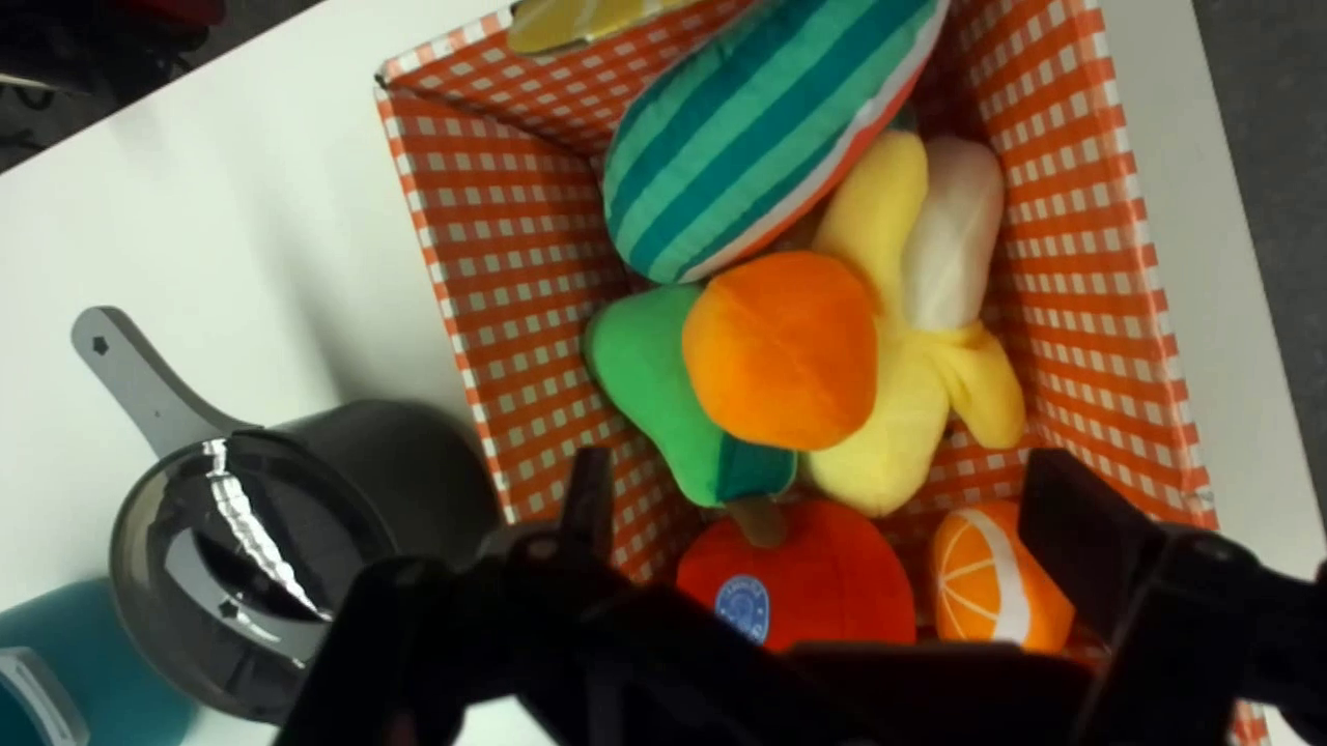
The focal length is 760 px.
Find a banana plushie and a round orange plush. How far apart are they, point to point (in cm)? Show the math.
Banana plushie: pixel (909, 226), depth ≈ 20.8 cm
Round orange plush: pixel (781, 327), depth ≈ 19.5 cm
Difference across the image ≈ 4.7 cm
Depth difference = 20.8 - 19.5 = 1.3 cm
Distance = √(difference across the image² + depth difference²) = √(4.7² + 1.3²) = 4.9 cm
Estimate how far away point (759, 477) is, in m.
0.235
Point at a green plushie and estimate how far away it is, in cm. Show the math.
Position in the image: (730, 469)
Edge pixels: (626, 298), (741, 497)
Size in pixels = √((741 - 626)² + (497 - 298)²) = 230 px
Actual size ≈ 7.5 cm
Distance from the camera = focal length × actual size / size in pixels = 760 × 7.5 / 230 = 24.8 cm
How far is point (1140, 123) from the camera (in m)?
0.254
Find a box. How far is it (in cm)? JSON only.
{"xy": [500, 120], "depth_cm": 24.8}
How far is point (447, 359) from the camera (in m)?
0.337
